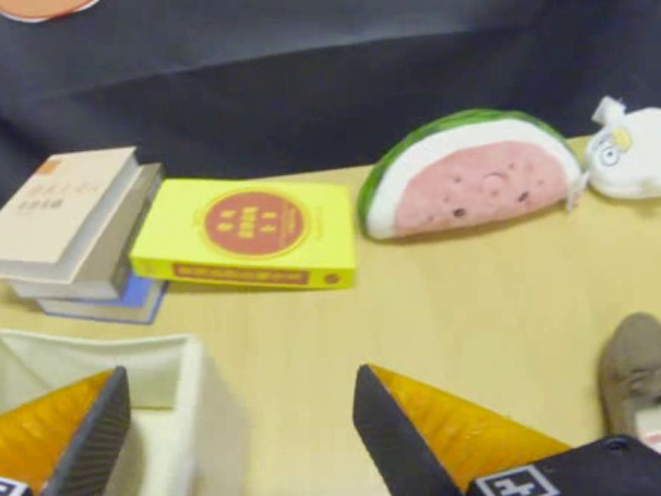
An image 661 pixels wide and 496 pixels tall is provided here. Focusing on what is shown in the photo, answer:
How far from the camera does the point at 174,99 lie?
75.7 centimetres

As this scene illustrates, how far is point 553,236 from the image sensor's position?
600mm

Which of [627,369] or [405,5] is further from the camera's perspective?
[405,5]

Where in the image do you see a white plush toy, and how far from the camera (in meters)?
(651, 153), 0.549 meters

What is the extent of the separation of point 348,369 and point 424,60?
57.6 centimetres

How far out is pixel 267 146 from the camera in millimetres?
830

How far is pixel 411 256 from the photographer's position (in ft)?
2.016

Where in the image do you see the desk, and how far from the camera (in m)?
[478,318], 0.516 m

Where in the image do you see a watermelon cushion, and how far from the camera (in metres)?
[471,176], 0.565 metres

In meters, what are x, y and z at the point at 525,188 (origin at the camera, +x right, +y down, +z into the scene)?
(0.251, -0.076, 0.580)

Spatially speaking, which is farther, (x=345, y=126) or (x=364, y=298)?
(x=345, y=126)

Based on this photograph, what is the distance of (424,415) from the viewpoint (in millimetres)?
126

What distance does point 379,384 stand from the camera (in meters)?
0.145

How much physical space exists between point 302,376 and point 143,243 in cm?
25.5

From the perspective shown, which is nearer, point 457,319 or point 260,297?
point 457,319

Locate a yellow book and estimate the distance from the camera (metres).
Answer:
[251, 230], 0.575 metres

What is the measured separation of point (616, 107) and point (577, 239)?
0.256 meters

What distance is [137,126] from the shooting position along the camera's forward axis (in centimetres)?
78.6

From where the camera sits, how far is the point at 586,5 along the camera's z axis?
688 mm

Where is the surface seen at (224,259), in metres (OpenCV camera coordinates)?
(-0.119, 0.017, 0.537)

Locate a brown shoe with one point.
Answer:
[646, 376]

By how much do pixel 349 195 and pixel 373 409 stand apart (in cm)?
56.9
